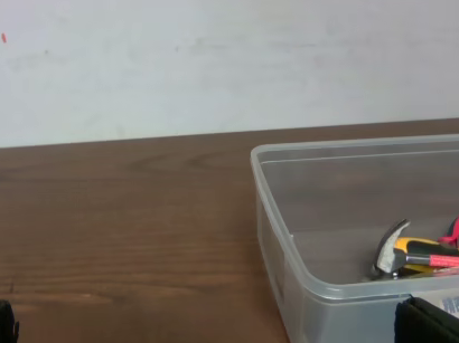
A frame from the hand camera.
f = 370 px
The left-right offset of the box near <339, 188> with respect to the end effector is 12.4 cm right.
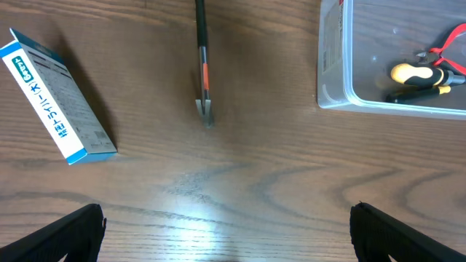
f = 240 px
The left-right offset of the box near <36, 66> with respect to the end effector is 19.8 cm left.
